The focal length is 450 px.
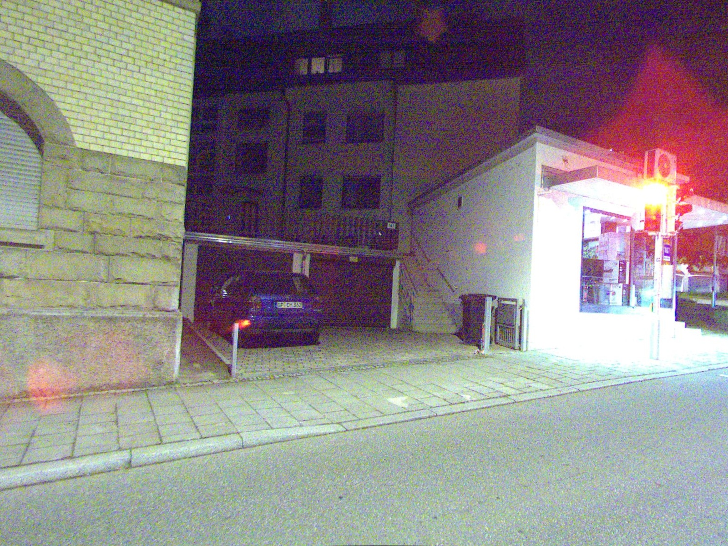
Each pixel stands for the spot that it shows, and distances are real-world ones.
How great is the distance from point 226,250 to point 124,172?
22.8 ft

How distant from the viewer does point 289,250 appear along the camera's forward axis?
1281cm

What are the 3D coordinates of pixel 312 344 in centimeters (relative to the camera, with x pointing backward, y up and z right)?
(-863, -131, -97)

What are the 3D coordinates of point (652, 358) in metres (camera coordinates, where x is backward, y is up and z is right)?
(-8.01, -1.51, 5.32)

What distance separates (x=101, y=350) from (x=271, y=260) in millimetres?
7585

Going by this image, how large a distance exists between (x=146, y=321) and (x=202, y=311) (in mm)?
6876

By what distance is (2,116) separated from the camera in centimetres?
517

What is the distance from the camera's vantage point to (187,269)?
39.3 feet

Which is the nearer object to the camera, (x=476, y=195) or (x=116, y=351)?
(x=116, y=351)

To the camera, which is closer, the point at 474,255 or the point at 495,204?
the point at 495,204

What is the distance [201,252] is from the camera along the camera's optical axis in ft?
39.9

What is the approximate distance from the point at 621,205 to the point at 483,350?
5.25 meters

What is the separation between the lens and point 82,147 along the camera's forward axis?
17.2ft

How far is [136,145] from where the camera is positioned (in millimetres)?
5552

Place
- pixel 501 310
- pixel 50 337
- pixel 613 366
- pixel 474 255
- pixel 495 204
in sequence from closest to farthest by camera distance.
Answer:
pixel 50 337
pixel 613 366
pixel 501 310
pixel 495 204
pixel 474 255

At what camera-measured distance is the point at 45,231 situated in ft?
16.8

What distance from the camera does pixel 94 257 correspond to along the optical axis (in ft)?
17.5

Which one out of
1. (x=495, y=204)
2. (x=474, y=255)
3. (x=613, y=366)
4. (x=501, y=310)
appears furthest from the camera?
(x=474, y=255)

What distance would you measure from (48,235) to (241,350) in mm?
3384

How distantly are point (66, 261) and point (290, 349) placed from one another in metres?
3.88

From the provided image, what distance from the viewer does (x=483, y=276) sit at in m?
10.7

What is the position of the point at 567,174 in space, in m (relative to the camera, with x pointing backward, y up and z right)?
(-8.37, 1.80, 3.87)
